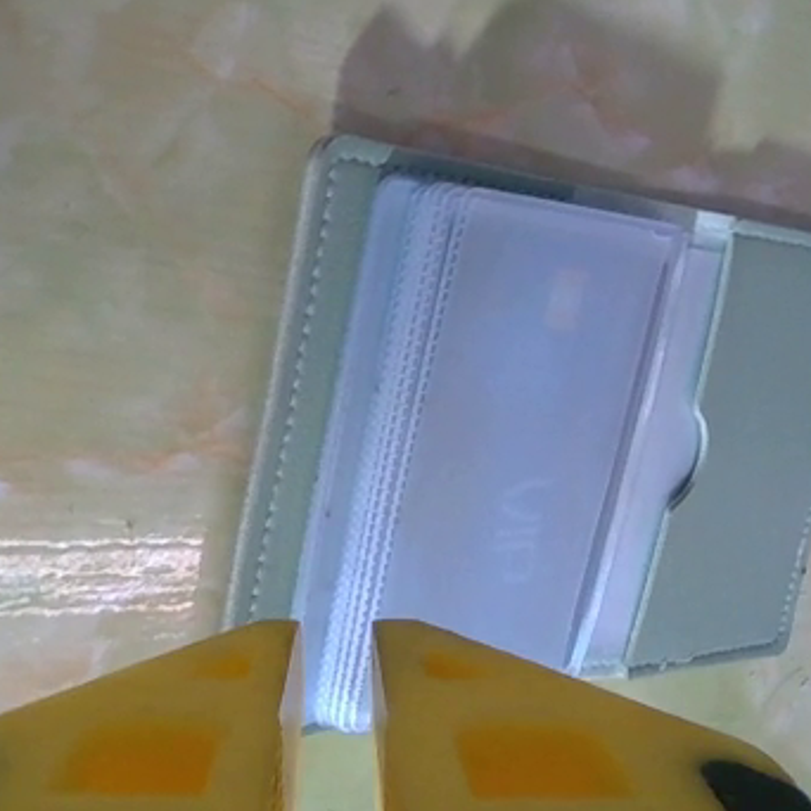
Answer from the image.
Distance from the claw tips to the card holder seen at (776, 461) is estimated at 0.160 meters.
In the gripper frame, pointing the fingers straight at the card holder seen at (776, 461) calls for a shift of 0.102 meters right and 0.062 meters down.
